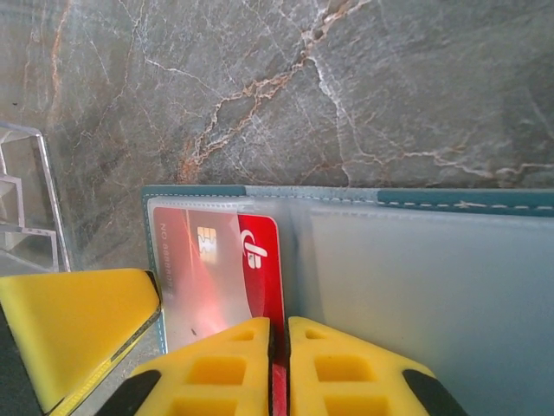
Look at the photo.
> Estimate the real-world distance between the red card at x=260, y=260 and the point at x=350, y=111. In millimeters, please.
44 millimeters
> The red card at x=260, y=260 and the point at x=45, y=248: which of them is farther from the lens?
the point at x=45, y=248
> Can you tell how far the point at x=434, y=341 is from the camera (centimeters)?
7.0 centimeters
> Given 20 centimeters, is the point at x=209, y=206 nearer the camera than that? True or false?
true
